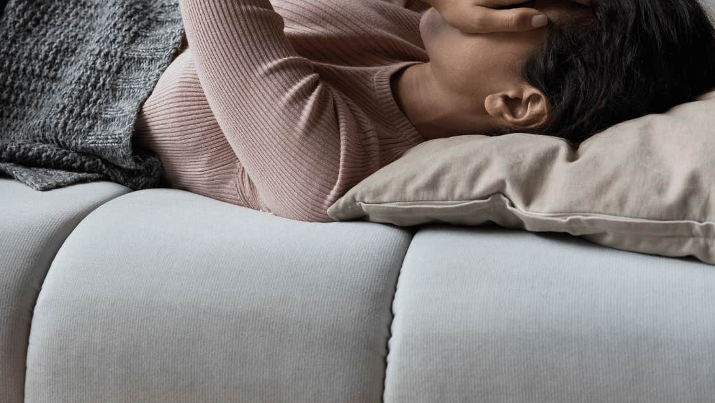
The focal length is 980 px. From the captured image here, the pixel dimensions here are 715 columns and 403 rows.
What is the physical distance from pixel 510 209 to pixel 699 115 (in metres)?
0.22

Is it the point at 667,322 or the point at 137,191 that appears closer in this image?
the point at 667,322

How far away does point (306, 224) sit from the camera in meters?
1.09

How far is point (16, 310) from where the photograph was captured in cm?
99

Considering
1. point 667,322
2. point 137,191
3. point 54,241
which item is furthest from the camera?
point 137,191

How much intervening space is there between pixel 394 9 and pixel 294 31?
0.16 meters

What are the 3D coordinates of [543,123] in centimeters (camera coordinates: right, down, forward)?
(21, -9, 111)

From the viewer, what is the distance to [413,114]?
4.00 ft

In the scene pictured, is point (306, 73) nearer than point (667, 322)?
No

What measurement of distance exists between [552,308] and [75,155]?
685mm

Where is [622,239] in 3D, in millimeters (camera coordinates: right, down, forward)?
(263, 37, 982)

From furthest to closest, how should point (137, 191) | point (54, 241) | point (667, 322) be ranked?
point (137, 191), point (54, 241), point (667, 322)

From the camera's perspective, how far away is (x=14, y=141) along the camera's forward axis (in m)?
1.30

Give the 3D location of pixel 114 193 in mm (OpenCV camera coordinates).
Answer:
(-305, -10, 1226)

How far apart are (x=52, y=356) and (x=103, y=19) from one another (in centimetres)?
57

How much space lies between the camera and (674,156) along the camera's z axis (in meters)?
0.98

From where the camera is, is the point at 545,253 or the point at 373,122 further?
the point at 373,122

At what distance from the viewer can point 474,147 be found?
106 centimetres

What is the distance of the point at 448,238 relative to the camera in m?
1.04

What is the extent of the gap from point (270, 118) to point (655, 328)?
18.0 inches

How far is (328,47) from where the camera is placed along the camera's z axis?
1.29 metres

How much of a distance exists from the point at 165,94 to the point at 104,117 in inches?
3.9

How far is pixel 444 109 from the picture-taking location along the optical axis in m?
1.18
